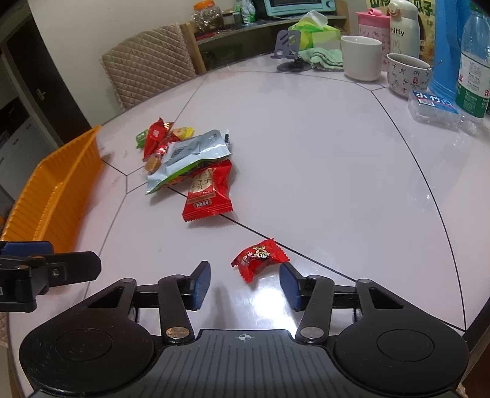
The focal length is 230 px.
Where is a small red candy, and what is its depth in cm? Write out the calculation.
Position in the image: (259, 256)
Endpoints: (238, 271), (280, 247)
Span in pixels = √((280 − 238)² + (271 − 247)²) = 48 px
True span ≈ 3.9 cm
Depth = focal length × true span / span in pixels = 230 × 3.9 / 48 = 18.7 cm
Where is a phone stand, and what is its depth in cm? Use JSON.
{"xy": [289, 50], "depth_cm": 40.1}
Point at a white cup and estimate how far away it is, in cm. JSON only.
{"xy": [361, 57], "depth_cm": 30.9}
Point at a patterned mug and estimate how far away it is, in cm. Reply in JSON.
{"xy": [407, 73], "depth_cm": 25.2}
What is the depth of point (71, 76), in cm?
87.9
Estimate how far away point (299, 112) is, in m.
0.32
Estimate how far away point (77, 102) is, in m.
1.02
